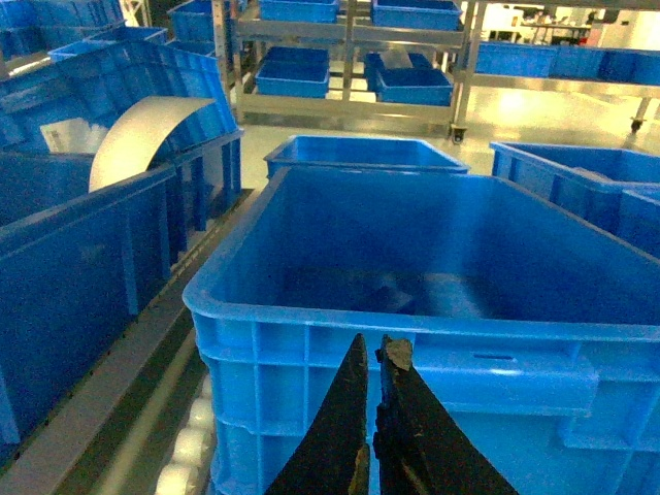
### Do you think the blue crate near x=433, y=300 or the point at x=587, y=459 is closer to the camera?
the point at x=587, y=459

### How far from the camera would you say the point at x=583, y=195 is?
63.6 centimetres

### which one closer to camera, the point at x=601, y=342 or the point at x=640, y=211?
the point at x=601, y=342

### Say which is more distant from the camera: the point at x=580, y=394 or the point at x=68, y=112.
the point at x=68, y=112

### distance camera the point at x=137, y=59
58.1 centimetres

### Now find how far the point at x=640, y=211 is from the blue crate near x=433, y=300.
28.5 centimetres

